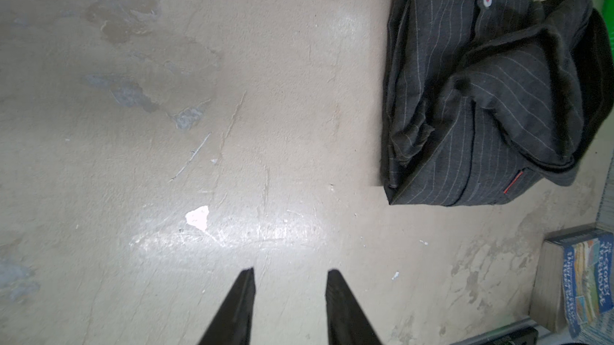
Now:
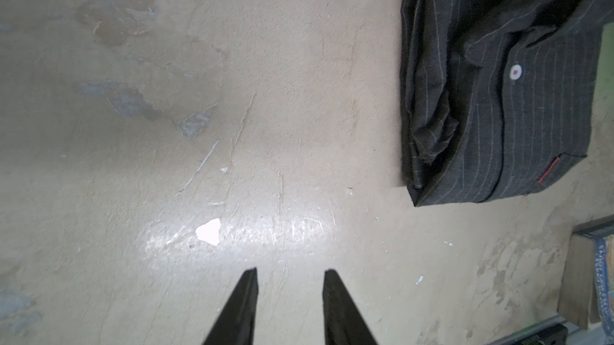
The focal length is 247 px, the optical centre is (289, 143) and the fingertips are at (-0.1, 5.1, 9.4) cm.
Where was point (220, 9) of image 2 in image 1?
[216, 15]
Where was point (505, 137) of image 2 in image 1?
[474, 146]
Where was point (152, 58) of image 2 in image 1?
[152, 55]
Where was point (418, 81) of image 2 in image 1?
[398, 89]
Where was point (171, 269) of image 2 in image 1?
[161, 250]
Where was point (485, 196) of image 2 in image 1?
[454, 200]
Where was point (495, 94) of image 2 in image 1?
[469, 107]
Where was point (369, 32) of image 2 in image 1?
[353, 42]
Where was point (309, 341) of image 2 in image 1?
[288, 327]
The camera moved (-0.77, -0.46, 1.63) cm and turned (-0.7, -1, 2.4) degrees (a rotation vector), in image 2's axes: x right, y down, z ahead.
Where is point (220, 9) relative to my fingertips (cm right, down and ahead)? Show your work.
Match in image 1: (216, 15)
Lens distortion: small
Corrected for the turn = (216, 15) rotated by (0.7, 1, -2.4) degrees = (215, 15)
Parallax in y = 15 − 9 = 6 px, too small to triangulate
Depth by eye ≈ 15.6 cm
Right of the camera ≈ -4.4 cm
Down from the camera ≈ -7.9 cm
From the fingertips = (right, down, depth) − fingertips = (-4.4, -7.9, 15.6) − (-0.1, 5.1, 9.4) = (-4.3, -13.0, 6.2) cm
Would closing now pinch that exact spot? no
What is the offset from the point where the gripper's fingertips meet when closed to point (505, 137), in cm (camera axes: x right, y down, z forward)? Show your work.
Match in image 1: (474, 146)
Lens distortion: small
Corrected for the turn = (474, 146) rotated by (0.7, 1, -2.4) degrees = (481, 135)
Parallax in x = 481 − 505 = -24 px
Pixels from centre = 481 − 289 = 192 px
Depth = (focal length × move right − pixels from centre × move ahead) / parallax = (247 × (-0.77) − 192 × 1.63) / (-24) = (-190.19 − 312.96) / (-24) = -503.15 / (-24) = 21.0 cm
Right of the camera = (x − centre x) × depth / focal length = (505 − 289) × 21.0 / 247 = 18.4 cm
Down from the camera = (y − centre y) × depth / focal length = (137 − 143) × 21.0 / 247 = -0.5 cm
From the fingertips = (right, down, depth) − fingertips = (18.4, -0.5, 21.0) − (-0.1, 5.1, 9.4) = (18.5, -5.6, 11.6) cm
Would closing now pinch that exact spot? no
